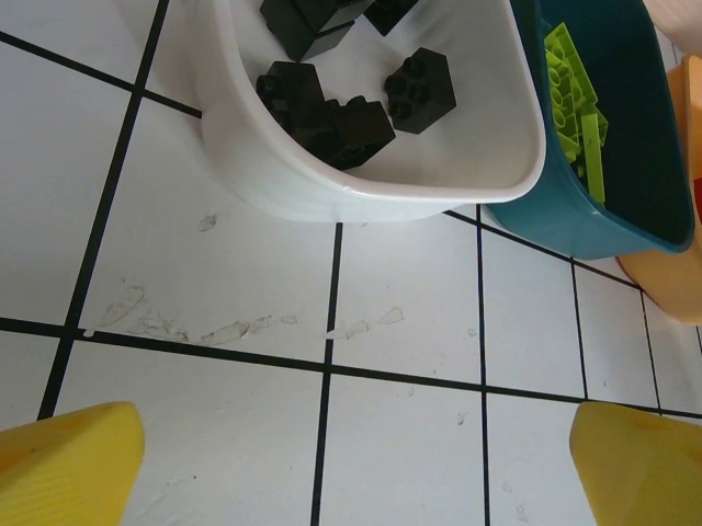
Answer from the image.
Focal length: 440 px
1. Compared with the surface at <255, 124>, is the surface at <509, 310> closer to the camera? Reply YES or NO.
NO.
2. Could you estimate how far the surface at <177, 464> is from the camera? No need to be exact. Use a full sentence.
The surface at <177, 464> lies at roughly 151 millimeters from the camera.
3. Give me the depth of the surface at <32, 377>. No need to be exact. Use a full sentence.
As far as I can tell, the surface at <32, 377> is 135 millimeters from the camera.
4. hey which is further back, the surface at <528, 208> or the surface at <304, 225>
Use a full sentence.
In terms of distance to the camera, between the surface at <528, 208> and the surface at <304, 225> the larger belongs to the surface at <528, 208>.
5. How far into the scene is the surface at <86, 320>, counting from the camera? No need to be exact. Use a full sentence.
The camera sees the surface at <86, 320> at a depth of 147 millimeters.
